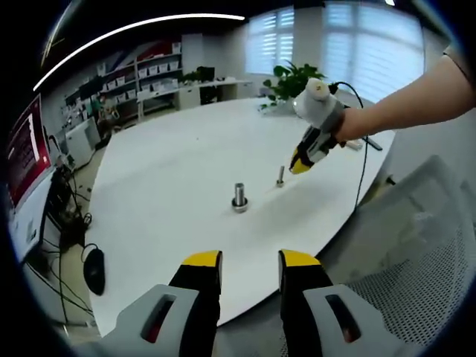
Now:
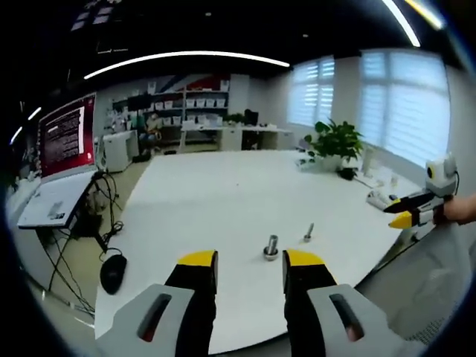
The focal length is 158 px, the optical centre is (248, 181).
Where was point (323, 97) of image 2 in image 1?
[283, 45]
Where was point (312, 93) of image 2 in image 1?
[271, 42]
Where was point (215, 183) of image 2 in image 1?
[174, 143]
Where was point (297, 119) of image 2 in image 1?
[257, 69]
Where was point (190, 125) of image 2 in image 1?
[145, 94]
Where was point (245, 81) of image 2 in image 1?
[198, 39]
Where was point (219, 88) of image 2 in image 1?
[170, 52]
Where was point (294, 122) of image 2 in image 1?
[253, 72]
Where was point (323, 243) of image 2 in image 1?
[297, 188]
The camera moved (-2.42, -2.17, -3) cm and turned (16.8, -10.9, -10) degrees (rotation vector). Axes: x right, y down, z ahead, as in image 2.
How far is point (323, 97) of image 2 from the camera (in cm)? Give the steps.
In image 1: (283, 45)
Lens distortion: too large to triangulate
Depth by eye ≈ 284.2 cm
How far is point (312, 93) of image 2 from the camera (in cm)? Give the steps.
In image 1: (271, 42)
Lens distortion: too large to triangulate
Depth by eye ≈ 313.1 cm
